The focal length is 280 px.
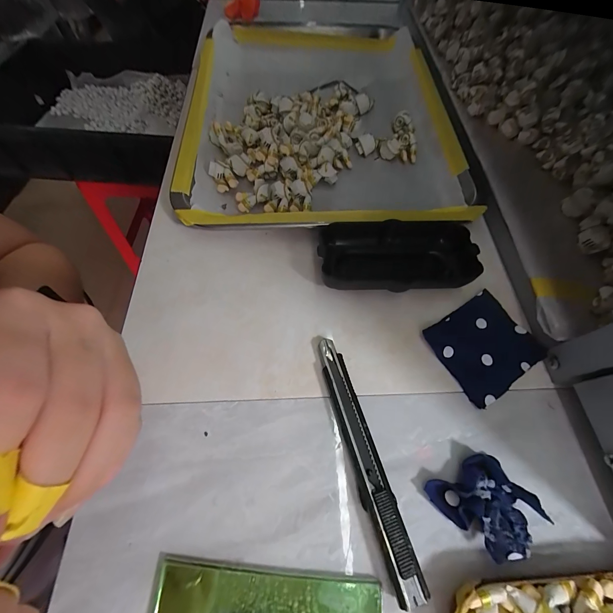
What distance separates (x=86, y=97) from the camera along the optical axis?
75.1 cm

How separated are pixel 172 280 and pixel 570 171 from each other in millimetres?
349

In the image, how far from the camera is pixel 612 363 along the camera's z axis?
0.504ft

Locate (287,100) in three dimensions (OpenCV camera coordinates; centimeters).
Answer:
(-1.9, -20.9, 28.8)

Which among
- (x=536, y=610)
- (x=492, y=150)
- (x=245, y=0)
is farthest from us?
(x=245, y=0)

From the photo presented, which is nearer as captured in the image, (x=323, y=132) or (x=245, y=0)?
(x=323, y=132)

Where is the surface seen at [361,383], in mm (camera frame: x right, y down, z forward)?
(36, 50, 185)

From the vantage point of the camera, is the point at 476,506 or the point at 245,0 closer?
the point at 476,506

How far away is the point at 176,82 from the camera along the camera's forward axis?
28.90 inches

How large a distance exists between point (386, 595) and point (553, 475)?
0.379 feet

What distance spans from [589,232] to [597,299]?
5.9 centimetres

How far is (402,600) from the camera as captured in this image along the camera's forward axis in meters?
0.13

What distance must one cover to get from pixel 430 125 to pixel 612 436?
0.28 meters

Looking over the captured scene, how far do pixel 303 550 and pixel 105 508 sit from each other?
0.350 feet

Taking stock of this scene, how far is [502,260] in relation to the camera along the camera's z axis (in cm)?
22.0

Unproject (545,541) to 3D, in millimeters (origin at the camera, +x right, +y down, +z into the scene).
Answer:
(126, 124, 150)

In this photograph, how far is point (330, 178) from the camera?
0.25 m

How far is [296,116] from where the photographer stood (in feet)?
0.90

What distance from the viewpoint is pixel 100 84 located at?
755 mm

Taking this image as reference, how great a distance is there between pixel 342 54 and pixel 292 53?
0.215ft

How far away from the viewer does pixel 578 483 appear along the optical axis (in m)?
0.16

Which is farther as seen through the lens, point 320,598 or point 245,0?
point 245,0

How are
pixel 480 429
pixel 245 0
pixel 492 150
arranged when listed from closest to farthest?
pixel 480 429 → pixel 492 150 → pixel 245 0
